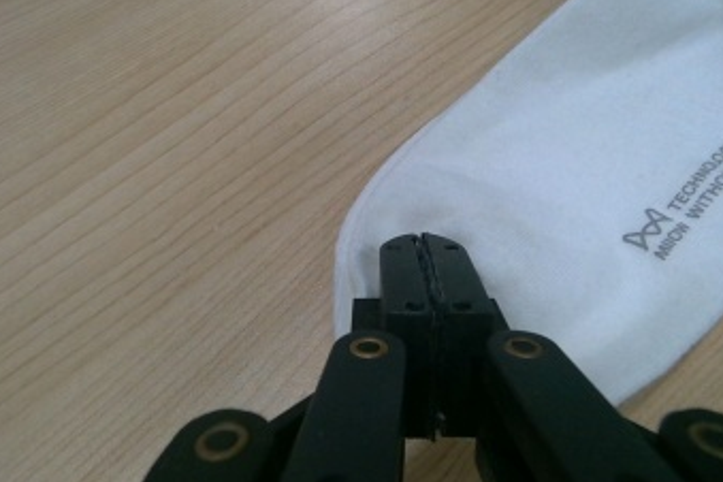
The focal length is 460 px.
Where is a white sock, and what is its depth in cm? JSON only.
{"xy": [615, 171], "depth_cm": 10.7}
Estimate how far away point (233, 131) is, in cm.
14.9
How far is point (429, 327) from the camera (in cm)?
7.7
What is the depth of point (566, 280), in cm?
9.6
